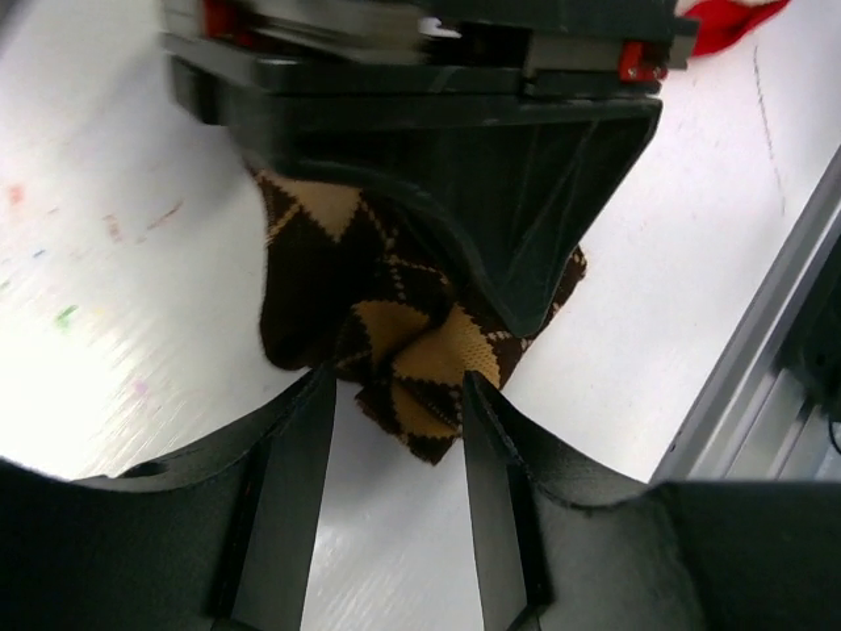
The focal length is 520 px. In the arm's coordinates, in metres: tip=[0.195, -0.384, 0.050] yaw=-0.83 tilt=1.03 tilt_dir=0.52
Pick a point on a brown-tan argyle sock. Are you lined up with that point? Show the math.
Brown-tan argyle sock: pixel (329, 263)
Spot straight below the gripper: (378, 379)
Gap right in the image ≈ -0.017 m
Gap up in the image ≈ 0.038 m
Image right, in the arm's axes = (cos(yaw), sin(yaw)) = (cos(-0.83), sin(-0.83)) = (0.675, -0.738)
Image up, in the arm's axes = (-sin(yaw), cos(yaw)) = (0.738, 0.675)
Move = gap right * image right + gap up * image up = -0.017 * (0.675, -0.738) + 0.038 * (0.738, 0.675) = (0.017, 0.038) m
Goal = tip + move = (0.195, -0.384) + (0.017, 0.038) = (0.212, -0.346) m
Length of the move = sqrt(0.017^2 + 0.038^2) = 0.042 m
Lined up (within 0.02 m)? 0.042 >= 0.02, so no
